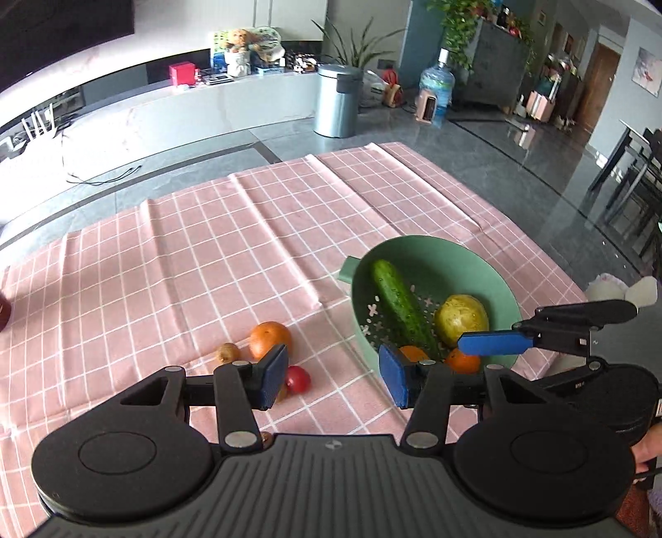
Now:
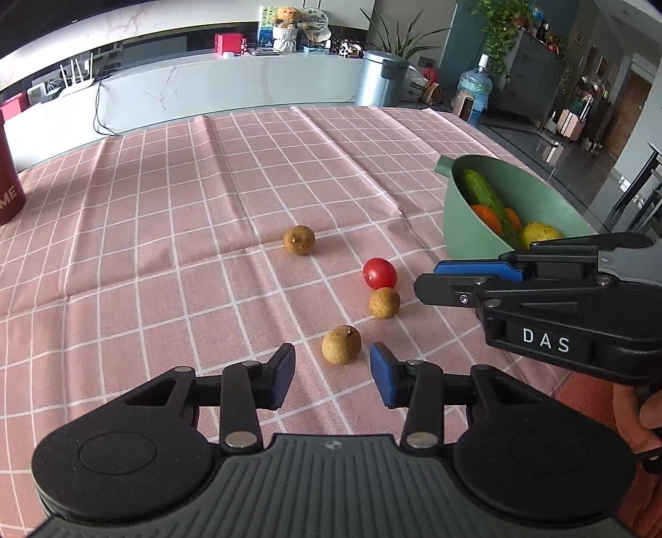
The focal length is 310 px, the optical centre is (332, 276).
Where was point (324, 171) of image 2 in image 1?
[254, 263]
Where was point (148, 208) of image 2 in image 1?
[112, 323]
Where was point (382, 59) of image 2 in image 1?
[336, 74]
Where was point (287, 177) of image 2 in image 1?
[221, 276]
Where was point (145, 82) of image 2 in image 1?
[105, 128]
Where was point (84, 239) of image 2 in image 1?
[68, 356]
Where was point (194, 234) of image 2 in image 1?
[149, 352]
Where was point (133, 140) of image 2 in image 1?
[90, 236]
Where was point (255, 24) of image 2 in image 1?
[207, 51]
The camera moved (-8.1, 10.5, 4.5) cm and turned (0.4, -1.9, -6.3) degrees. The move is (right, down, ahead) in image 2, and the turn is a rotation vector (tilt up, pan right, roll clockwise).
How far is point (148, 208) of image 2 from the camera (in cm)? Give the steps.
Same point in image 1: (112, 323)
Lens distortion: too large to triangulate
Depth ~ 28.4 cm
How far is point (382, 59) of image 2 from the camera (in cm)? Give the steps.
Same point in image 1: (336, 74)
Lens distortion: too large to triangulate
Depth ~ 128.4 cm
